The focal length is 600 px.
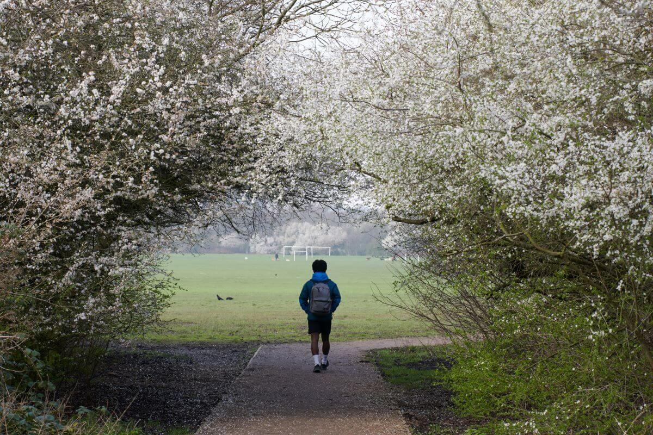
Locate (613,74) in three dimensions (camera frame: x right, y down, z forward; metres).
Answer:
(2.66, -1.33, 5.53)

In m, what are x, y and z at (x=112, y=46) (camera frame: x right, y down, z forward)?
(-3.17, -2.54, 8.86)

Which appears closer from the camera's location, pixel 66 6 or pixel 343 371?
pixel 66 6

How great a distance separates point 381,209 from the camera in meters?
9.03

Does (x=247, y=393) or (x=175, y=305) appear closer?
(x=247, y=393)

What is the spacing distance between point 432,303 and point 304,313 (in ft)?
73.9

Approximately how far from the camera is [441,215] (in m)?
7.47

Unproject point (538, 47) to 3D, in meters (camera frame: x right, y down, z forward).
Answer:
(2.27, -1.83, 6.38)

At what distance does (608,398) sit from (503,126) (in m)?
2.73

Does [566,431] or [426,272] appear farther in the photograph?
[426,272]

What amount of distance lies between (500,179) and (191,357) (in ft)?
31.1

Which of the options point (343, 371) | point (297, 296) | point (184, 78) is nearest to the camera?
point (184, 78)

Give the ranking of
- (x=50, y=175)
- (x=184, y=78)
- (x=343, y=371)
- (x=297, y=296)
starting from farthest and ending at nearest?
1. (x=297, y=296)
2. (x=343, y=371)
3. (x=184, y=78)
4. (x=50, y=175)

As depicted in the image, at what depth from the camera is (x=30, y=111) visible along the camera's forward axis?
7969 mm

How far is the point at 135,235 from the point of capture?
811cm

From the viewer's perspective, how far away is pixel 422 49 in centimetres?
788

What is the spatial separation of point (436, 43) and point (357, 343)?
1057 cm

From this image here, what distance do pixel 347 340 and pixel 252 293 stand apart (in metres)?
28.6

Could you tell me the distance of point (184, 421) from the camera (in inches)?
302

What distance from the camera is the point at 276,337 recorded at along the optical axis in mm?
17984

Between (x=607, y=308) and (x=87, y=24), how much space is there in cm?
770

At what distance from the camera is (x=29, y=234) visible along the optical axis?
248 inches

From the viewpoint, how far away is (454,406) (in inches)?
339
